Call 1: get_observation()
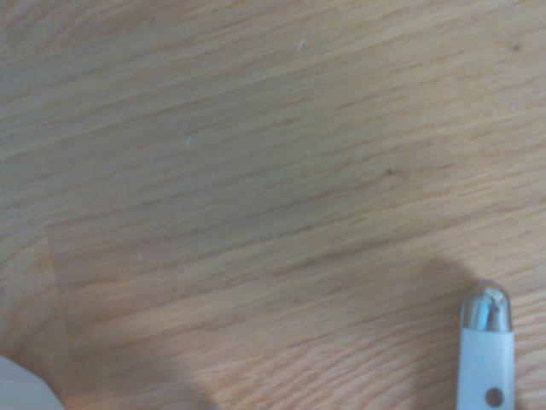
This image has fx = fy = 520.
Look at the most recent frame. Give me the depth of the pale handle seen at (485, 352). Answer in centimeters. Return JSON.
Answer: {"answer_cm": 13.7}
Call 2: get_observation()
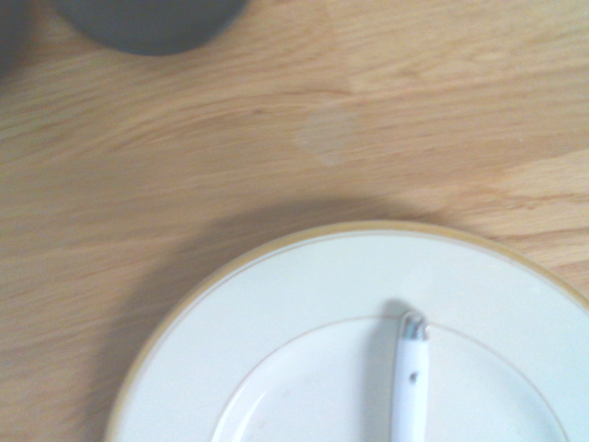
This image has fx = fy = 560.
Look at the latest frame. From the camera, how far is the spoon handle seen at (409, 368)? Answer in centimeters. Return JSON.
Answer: {"answer_cm": 24.4}
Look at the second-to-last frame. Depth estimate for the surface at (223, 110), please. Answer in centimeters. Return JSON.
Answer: {"answer_cm": 15.2}
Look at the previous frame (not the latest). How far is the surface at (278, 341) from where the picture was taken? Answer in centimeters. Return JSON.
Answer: {"answer_cm": 15.0}
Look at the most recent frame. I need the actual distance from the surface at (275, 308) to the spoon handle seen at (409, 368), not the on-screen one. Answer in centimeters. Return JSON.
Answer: {"answer_cm": 6.3}
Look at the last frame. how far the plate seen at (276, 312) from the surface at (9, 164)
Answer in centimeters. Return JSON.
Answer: {"answer_cm": 14.7}
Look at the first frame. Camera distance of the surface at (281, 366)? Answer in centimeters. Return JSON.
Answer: {"answer_cm": 15.0}
